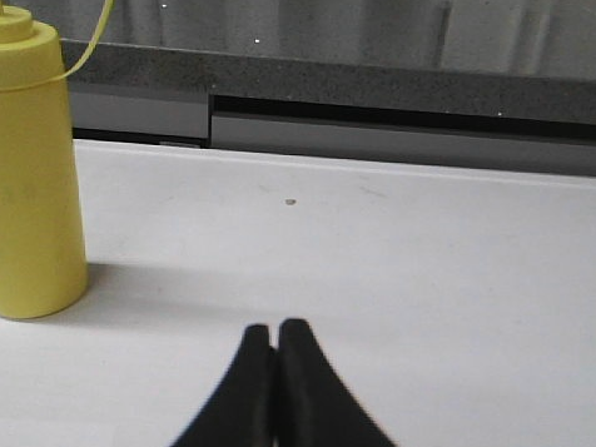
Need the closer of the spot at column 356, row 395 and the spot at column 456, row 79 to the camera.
the spot at column 356, row 395
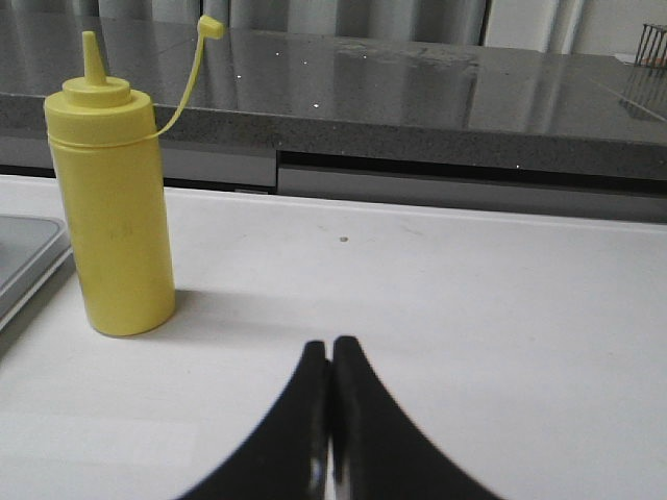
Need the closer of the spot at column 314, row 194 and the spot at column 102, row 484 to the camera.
the spot at column 102, row 484
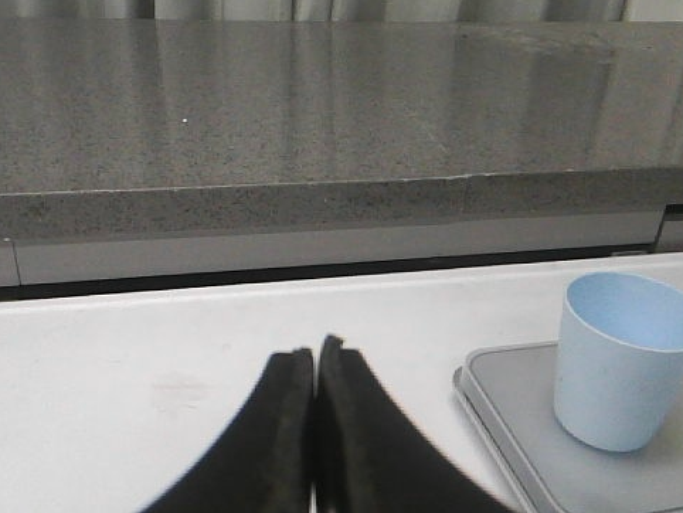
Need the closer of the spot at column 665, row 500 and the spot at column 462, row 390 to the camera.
the spot at column 665, row 500
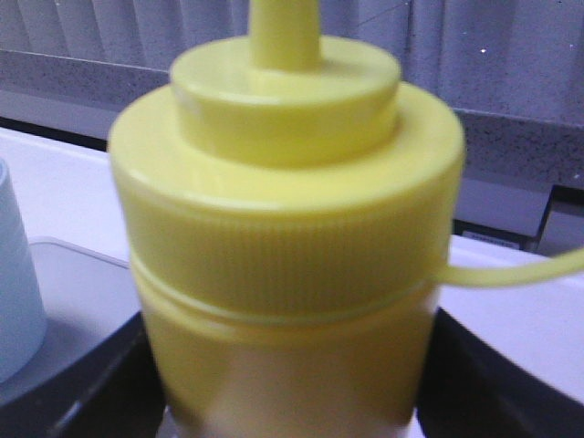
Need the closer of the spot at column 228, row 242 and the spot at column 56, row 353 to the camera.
the spot at column 228, row 242
